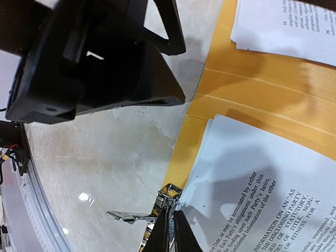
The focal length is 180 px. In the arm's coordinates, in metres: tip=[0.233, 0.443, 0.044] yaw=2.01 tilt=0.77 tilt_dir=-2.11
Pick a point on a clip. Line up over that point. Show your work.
Clip: pixel (165, 201)
Spot straight below the gripper: (187, 208)
Error right in the image ~ -0.016 m
Error up in the image ~ 0.003 m
Image right, in the arm's axes = (cos(yaw), sin(yaw)) = (cos(2.01), sin(2.01)) = (-0.425, 0.905)
Image up, in the arm's axes = (-sin(yaw), cos(yaw)) = (-0.905, -0.425)
Move = error right * image right + error up * image up = -0.016 * (-0.425, 0.905) + 0.003 * (-0.905, -0.425) = (0.004, -0.016) m
New position = tip + move = (0.233, 0.443) + (0.004, -0.016) = (0.237, 0.427) m
Length of the move = sqrt(0.004**2 + (-0.016)**2) = 0.016 m
Already lined up (within 0.02 m)? 0.016 < 0.02, so yes
